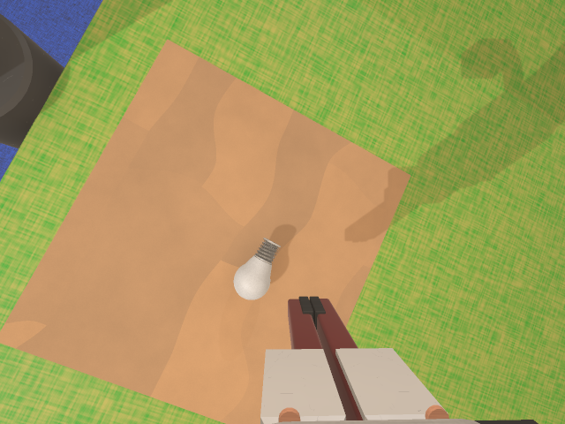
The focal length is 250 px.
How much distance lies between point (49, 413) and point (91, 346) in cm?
5.7

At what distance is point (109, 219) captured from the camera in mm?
206

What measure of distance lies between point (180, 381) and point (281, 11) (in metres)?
0.339

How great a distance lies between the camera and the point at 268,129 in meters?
0.229

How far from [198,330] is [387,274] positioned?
0.181 metres

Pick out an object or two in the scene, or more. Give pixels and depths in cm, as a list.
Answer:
- bulb (256, 272): 19.7 cm

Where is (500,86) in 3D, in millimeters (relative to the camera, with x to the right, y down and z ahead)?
(236, -136, 273)

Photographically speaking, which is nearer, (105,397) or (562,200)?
(105,397)

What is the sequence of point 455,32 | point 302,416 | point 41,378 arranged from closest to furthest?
point 302,416 → point 41,378 → point 455,32

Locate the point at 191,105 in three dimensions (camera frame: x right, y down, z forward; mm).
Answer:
(-79, -92, 219)

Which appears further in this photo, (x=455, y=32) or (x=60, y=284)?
(x=455, y=32)

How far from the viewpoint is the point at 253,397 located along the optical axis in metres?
0.220

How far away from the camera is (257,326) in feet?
0.729

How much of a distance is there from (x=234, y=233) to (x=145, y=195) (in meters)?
0.080

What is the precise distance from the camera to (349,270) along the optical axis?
0.238 metres

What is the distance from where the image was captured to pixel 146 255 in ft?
0.687

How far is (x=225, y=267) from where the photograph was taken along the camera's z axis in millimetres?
219

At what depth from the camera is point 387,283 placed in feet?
0.803
